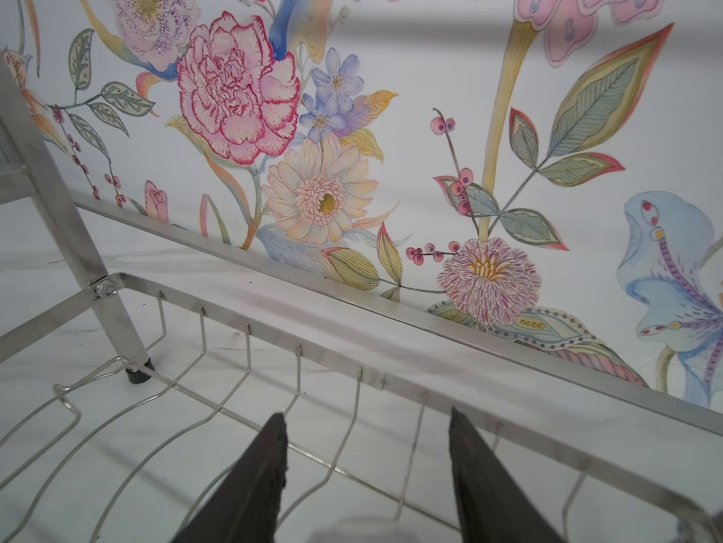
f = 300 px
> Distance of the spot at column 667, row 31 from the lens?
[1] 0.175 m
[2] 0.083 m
[1] 0.175 m
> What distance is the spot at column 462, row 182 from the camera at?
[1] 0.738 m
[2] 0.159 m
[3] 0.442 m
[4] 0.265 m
[4] 0.265 m
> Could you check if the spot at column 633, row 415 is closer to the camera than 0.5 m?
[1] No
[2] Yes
[2] Yes
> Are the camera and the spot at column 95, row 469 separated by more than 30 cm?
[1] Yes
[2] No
[2] No
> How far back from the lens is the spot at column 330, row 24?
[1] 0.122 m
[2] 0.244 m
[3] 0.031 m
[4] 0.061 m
[2] 0.244 m
